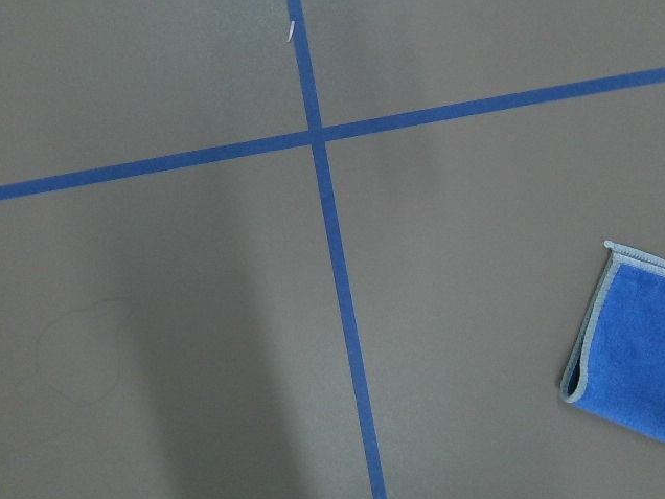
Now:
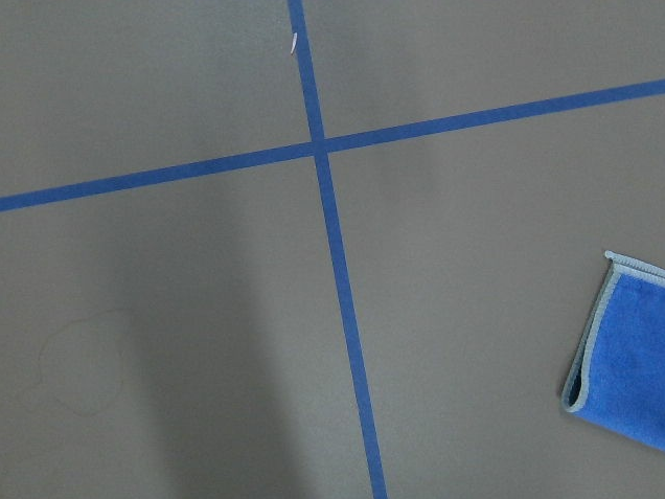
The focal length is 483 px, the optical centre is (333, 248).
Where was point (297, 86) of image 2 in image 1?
[294, 74]
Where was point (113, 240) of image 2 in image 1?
[110, 229]
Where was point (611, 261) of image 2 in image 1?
[610, 250]
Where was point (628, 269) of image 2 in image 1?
[628, 259]
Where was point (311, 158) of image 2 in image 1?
[308, 147]
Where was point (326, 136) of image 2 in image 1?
[324, 125]
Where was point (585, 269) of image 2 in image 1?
[584, 259]
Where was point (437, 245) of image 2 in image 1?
[435, 234]
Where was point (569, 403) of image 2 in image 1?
[567, 393]
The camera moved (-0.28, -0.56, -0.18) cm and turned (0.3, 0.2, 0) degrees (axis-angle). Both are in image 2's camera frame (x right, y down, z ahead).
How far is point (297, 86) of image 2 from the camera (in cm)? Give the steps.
Same point in image 1: (294, 74)
Lens distortion: small
Corrected for the turn = (294, 74) rotated by (-0.3, -0.2, 0) degrees = (292, 77)
Parallax in y = 77 - 86 = -9 px, too small to triangulate
Depth ≈ 34.6 cm
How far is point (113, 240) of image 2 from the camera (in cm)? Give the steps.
Same point in image 1: (110, 229)
Lens distortion: small
Corrected for the turn = (110, 229) rotated by (-0.3, -0.2, 0) degrees = (108, 232)
Parallax in y = 232 - 240 = -8 px, too small to triangulate
Depth ≈ 34.8 cm
